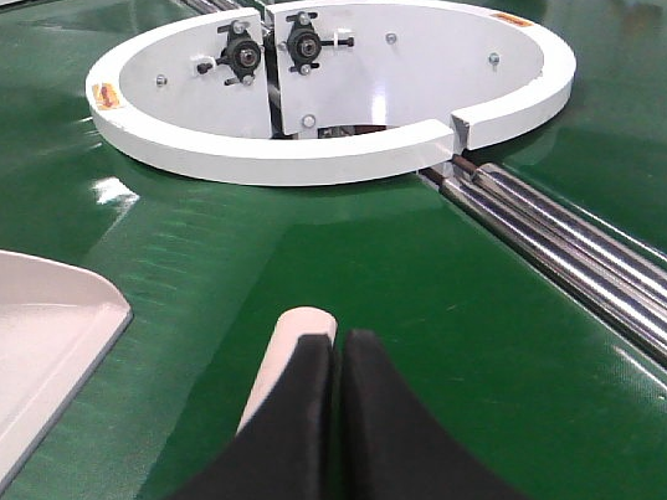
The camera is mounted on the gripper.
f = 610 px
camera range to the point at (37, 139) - 28.7 in
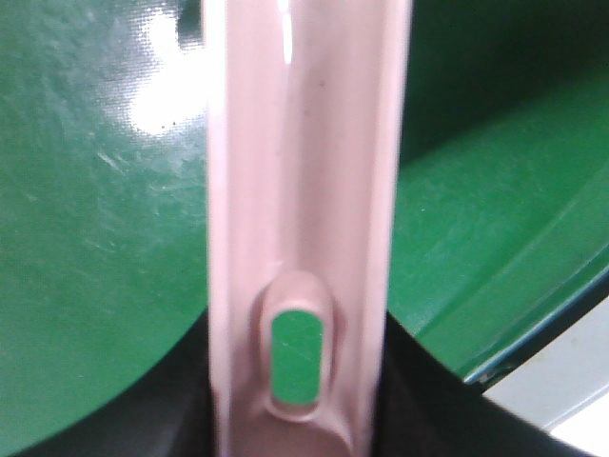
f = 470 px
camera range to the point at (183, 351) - 3.5 in
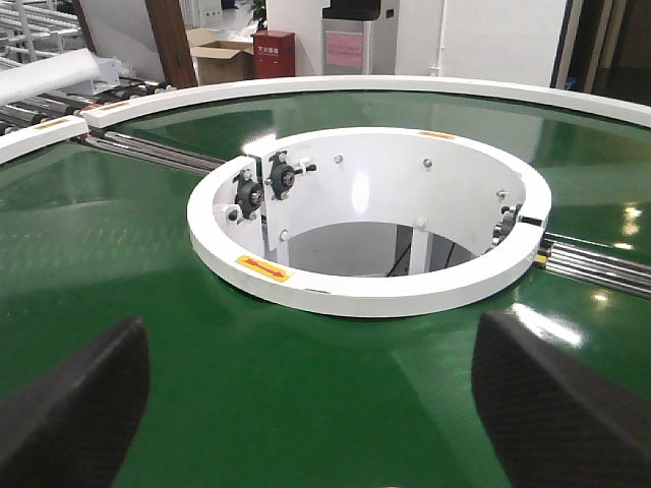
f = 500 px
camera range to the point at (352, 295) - 23.7 in
